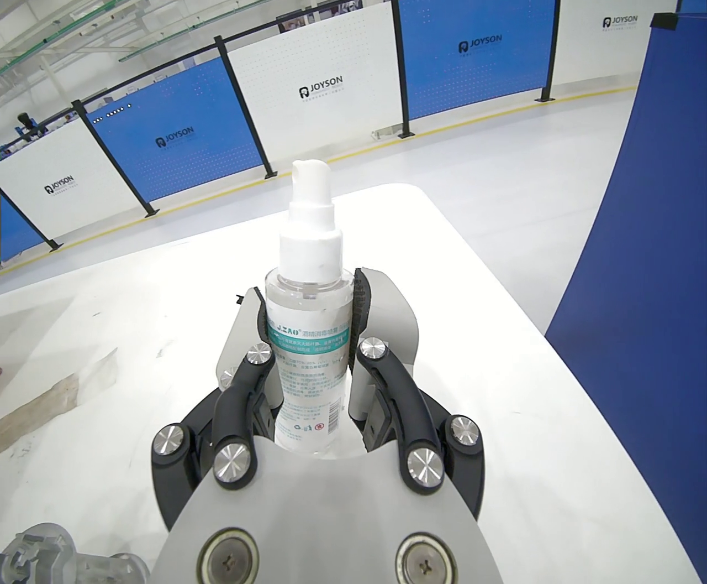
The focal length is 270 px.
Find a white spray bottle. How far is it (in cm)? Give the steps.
Location: (310, 291)
Edge pixels: (266, 306), (351, 306)
Span in pixels = 351 - 266 = 85 px
Actual span ≈ 3.3 cm
Depth = focal length · actual span / span in pixels = 270 · 3.3 / 85 = 10.5 cm
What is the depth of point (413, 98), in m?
2.539
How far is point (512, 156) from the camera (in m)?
1.878
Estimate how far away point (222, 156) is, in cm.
268.2
